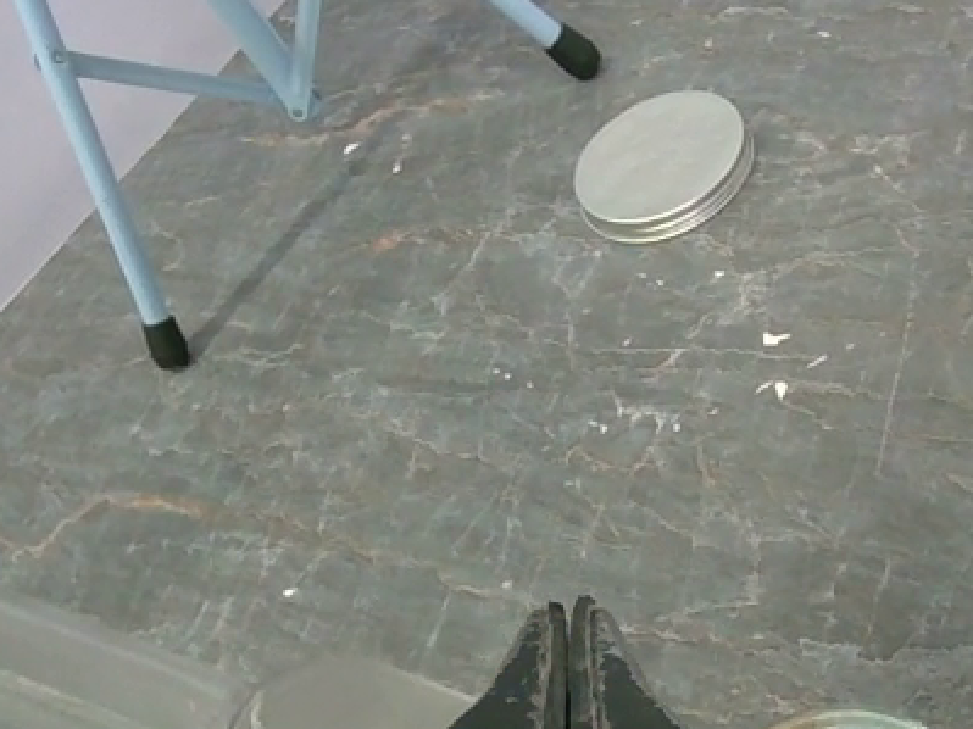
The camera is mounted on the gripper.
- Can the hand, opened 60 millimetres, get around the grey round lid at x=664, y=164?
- no
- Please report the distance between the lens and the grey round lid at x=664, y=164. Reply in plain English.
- The estimated depth of the grey round lid at x=664, y=164 from the camera is 475 millimetres.
